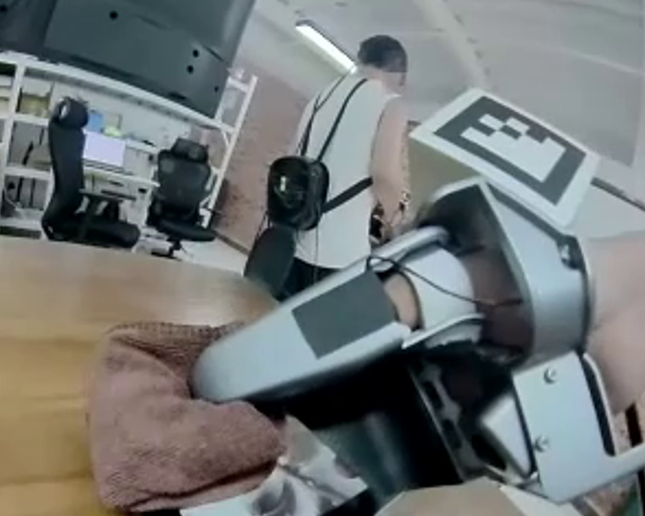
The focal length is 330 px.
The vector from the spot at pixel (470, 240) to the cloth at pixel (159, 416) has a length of 5.2 inches.
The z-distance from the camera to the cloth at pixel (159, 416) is 3.8 inches.
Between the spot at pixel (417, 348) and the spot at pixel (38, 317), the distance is 9.5 inches.
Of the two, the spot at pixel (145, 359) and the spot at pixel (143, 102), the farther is the spot at pixel (143, 102).
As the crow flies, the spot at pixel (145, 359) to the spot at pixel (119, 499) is 2.2 inches.
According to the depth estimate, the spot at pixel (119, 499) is 3.1 inches from the camera.
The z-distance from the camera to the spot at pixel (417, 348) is 4.6 inches.
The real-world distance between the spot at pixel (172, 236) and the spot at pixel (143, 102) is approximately 54.7 inches.
